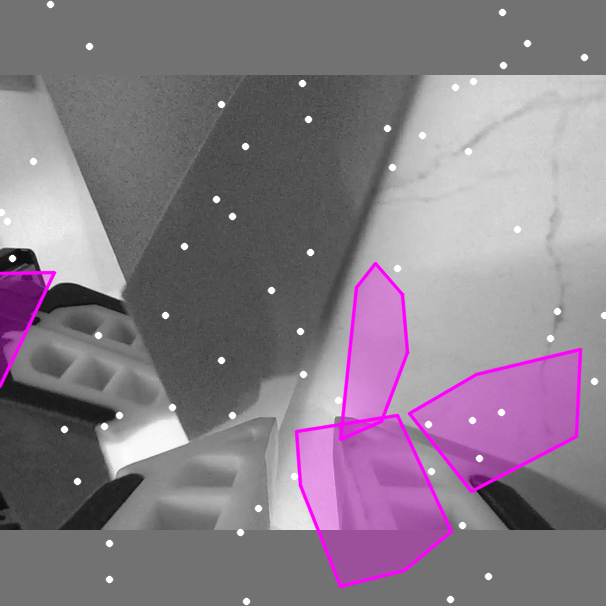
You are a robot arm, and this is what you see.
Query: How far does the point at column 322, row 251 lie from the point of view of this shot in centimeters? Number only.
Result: 8.7
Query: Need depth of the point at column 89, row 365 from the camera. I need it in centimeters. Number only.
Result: 10.2
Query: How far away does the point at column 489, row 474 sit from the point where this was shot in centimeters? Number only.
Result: 6.5
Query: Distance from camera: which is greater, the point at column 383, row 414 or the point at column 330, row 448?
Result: point at column 330, row 448
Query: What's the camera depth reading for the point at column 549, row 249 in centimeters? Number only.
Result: 6.3
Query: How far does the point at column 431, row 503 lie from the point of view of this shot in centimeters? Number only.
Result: 5.8
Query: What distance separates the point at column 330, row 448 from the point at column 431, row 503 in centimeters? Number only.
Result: 6.6
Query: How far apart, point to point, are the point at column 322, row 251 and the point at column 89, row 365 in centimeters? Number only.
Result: 7.1
